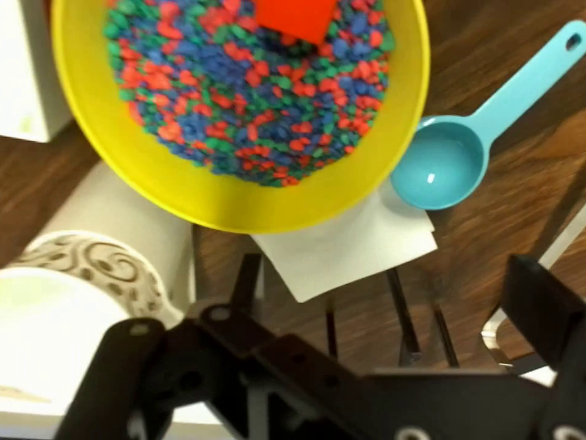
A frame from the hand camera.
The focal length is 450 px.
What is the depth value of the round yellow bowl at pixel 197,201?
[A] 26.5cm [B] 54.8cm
A
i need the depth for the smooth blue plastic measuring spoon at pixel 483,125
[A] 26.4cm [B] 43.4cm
A
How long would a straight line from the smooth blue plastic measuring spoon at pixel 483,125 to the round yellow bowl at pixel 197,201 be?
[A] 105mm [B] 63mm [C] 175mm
C
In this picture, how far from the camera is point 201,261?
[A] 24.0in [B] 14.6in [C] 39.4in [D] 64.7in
B
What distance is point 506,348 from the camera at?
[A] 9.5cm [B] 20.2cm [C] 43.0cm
C
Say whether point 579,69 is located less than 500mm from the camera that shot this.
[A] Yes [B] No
A
